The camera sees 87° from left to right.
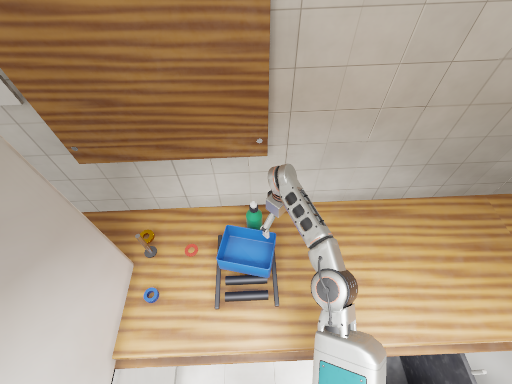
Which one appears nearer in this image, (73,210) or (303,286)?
(73,210)

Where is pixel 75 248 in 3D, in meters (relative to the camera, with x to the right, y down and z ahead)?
(-0.503, 0.158, 0.747)

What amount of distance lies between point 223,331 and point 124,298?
15.57 inches

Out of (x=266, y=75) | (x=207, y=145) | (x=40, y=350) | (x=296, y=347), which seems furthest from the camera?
(x=207, y=145)

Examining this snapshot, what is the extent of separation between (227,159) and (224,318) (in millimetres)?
770

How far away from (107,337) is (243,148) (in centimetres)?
92.4

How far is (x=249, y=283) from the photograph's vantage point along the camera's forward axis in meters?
1.017

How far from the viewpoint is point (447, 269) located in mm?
1057

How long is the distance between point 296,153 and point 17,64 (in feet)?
3.843

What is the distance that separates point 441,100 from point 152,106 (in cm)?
123.5

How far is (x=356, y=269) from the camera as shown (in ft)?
3.494

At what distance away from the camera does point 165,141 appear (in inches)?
49.67

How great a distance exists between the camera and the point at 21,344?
0.566m

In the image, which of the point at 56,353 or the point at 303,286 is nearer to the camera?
the point at 56,353

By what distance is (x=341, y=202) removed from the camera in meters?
1.254

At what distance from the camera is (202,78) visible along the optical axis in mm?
1014

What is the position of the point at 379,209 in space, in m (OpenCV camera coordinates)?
(0.565, 0.080, 1.227)

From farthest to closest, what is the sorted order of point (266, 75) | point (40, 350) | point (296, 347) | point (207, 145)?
1. point (207, 145)
2. point (266, 75)
3. point (296, 347)
4. point (40, 350)

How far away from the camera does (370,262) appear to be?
1081mm

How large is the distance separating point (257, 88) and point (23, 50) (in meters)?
0.810

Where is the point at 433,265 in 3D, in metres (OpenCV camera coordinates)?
(0.707, 0.293, 1.068)

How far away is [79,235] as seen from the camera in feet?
2.515

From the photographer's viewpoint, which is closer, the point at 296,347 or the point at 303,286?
the point at 296,347
